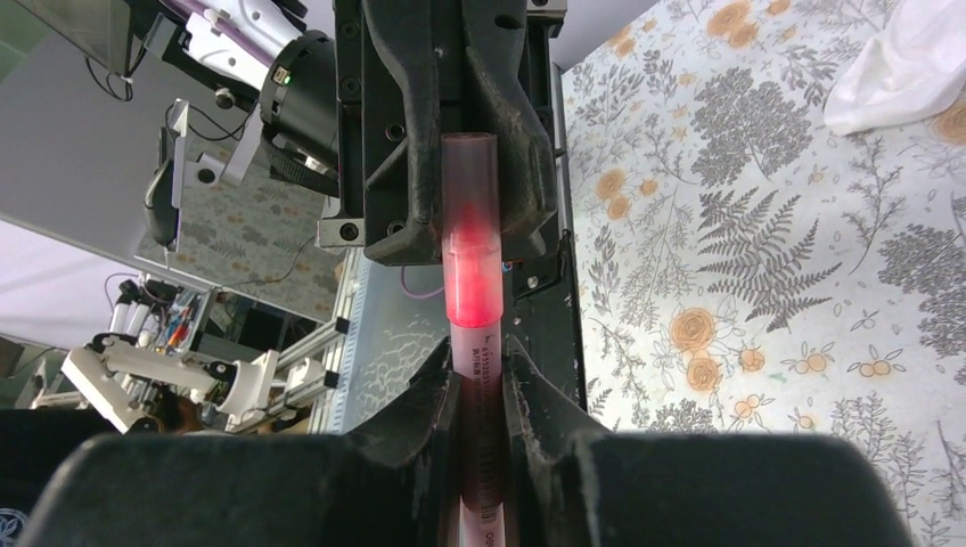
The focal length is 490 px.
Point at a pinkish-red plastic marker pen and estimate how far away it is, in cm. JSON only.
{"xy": [471, 204], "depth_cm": 9.8}
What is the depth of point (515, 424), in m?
0.08
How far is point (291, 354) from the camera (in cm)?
101.3
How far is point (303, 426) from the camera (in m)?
0.95
